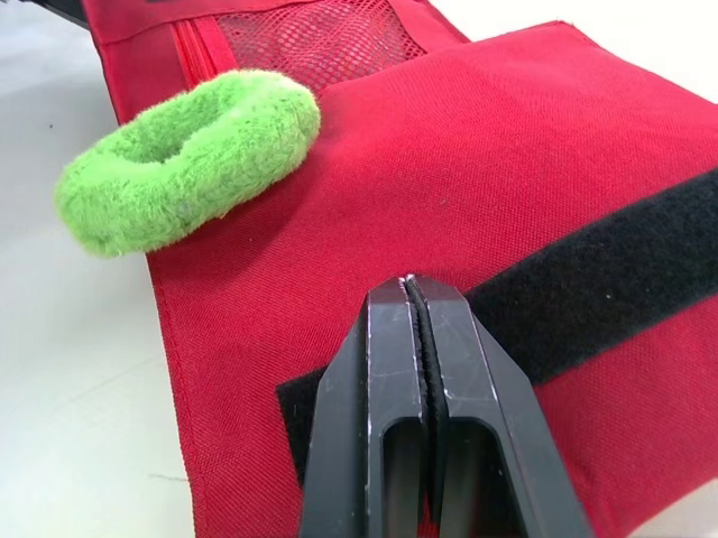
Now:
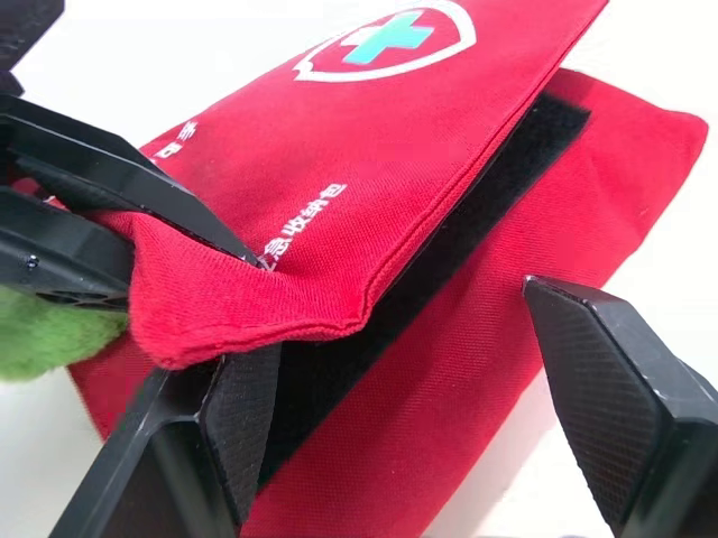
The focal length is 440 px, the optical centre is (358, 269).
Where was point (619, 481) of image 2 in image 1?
on the gripper
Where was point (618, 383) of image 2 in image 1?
on the gripper
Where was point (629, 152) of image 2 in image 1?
out of view
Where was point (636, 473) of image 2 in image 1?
on the gripper
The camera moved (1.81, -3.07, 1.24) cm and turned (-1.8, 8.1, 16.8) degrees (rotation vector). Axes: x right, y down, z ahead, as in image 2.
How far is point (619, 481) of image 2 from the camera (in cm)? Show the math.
Match in image 1: it moves with the camera, so can't triangulate
Depth: about 6.5 cm
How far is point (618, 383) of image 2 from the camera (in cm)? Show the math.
Match in image 1: it moves with the camera, so can't triangulate
Depth: about 6.4 cm
